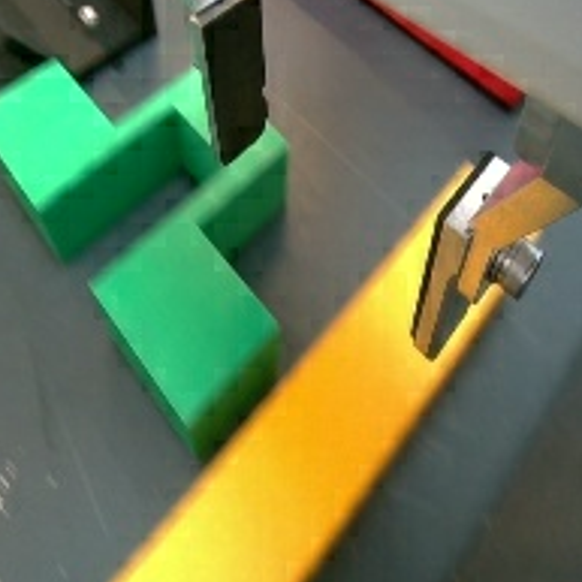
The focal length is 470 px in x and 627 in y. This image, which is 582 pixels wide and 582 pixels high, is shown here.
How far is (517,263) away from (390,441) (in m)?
0.072

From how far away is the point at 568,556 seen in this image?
145 millimetres

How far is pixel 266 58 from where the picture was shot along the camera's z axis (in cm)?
29.8

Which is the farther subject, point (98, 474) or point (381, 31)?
point (381, 31)

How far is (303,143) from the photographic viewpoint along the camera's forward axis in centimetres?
26.7

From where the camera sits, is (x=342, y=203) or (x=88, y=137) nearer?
(x=88, y=137)

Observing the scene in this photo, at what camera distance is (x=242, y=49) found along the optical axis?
0.150m

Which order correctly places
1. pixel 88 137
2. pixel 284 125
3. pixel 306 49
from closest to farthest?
1. pixel 88 137
2. pixel 284 125
3. pixel 306 49

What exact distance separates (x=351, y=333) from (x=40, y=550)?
0.425ft

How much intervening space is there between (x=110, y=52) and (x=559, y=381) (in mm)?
277

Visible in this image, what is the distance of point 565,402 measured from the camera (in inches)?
7.48

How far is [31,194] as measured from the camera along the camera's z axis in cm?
20.4

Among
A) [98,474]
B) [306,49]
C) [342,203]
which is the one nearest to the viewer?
[98,474]

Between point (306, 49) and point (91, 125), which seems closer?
point (91, 125)

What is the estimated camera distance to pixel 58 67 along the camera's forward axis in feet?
0.787

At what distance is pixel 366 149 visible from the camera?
10.51 inches

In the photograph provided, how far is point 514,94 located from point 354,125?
9.7 cm

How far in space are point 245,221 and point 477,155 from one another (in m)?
0.139

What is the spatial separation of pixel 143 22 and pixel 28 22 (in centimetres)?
6.7

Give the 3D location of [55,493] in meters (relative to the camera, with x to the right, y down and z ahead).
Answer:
(-0.091, 0.059, 0.180)

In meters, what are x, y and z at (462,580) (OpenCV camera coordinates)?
(0.061, 0.077, 0.161)

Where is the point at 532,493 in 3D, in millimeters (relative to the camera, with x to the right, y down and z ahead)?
(90, 56, 169)

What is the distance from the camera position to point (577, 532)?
0.489ft
